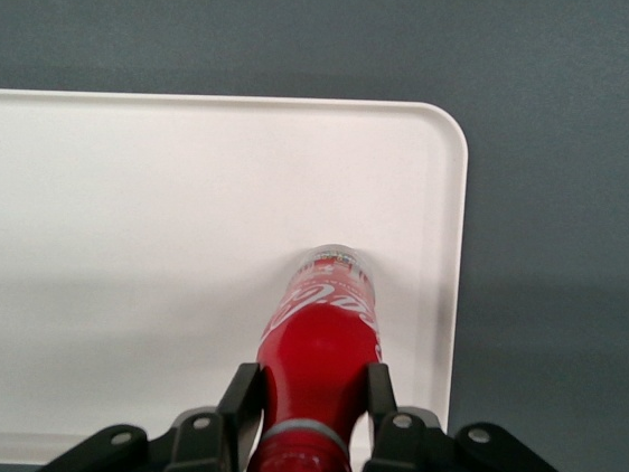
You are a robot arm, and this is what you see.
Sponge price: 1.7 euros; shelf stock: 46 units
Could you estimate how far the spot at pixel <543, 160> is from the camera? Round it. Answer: 29 cm
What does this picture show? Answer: A black gripper holds a red bottle with white lettering over a pale tray on a dark grey surface.
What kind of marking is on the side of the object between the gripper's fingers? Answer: White flowing script lettering
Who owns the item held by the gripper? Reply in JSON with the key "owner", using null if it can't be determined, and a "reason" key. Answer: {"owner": null, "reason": "The photo does not show who owns it."}
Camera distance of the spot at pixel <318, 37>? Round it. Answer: 29 cm
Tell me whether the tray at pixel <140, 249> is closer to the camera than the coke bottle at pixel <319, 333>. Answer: No
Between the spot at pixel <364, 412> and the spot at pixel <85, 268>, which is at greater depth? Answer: The spot at pixel <85, 268>
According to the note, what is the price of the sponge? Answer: 1.7 euros
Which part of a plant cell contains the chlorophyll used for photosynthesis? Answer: The chloroplast
